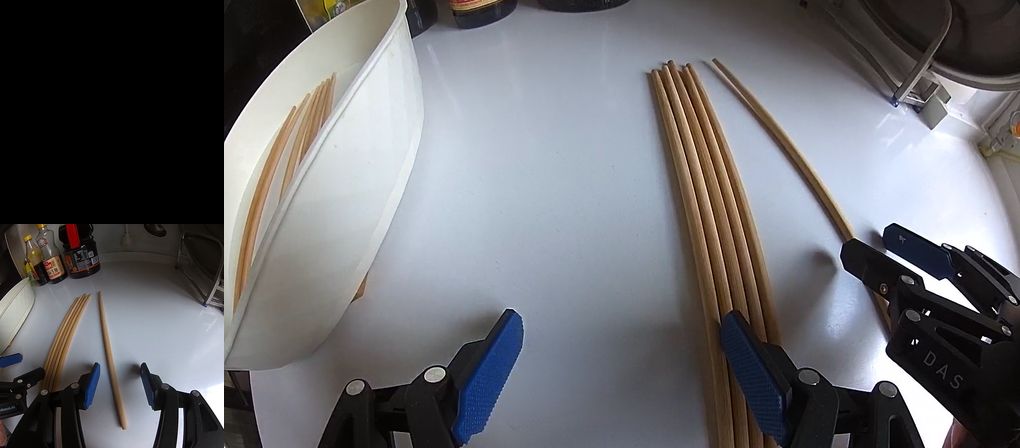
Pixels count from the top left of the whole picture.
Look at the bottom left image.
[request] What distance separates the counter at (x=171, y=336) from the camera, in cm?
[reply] 14.1 cm
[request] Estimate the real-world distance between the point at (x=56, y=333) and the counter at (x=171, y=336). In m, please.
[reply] 0.188 m
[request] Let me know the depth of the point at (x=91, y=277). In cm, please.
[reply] 27.6 cm
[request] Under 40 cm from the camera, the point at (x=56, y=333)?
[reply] Yes
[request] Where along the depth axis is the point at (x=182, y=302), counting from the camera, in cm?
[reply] 17.8 cm
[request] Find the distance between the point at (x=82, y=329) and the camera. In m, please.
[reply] 0.169 m
